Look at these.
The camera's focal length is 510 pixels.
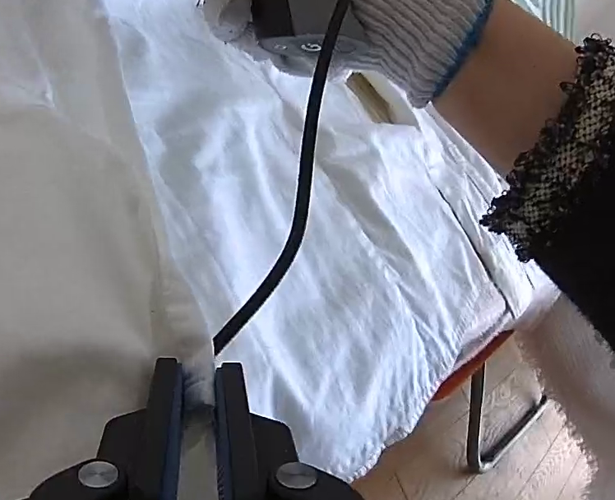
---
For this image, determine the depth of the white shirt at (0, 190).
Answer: approx. 13.7 cm
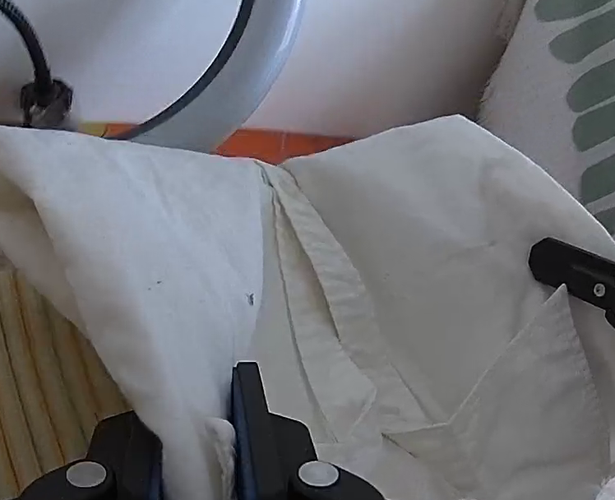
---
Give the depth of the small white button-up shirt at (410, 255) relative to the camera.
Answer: approx. 20.8 cm
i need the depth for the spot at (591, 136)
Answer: approx. 41.5 cm
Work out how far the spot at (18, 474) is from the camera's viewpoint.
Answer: approx. 12.4 cm
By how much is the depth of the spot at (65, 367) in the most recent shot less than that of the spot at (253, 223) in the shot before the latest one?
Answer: 7.4 cm
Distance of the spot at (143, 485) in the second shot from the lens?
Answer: approx. 7.3 cm
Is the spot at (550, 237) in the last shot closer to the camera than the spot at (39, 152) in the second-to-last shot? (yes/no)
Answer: no
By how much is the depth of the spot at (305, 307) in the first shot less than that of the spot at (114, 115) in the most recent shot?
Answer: 6.2 cm
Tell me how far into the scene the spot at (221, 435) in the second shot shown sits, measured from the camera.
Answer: approx. 9.2 cm
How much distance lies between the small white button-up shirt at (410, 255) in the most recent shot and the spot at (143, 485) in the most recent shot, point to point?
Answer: approx. 15.6 cm
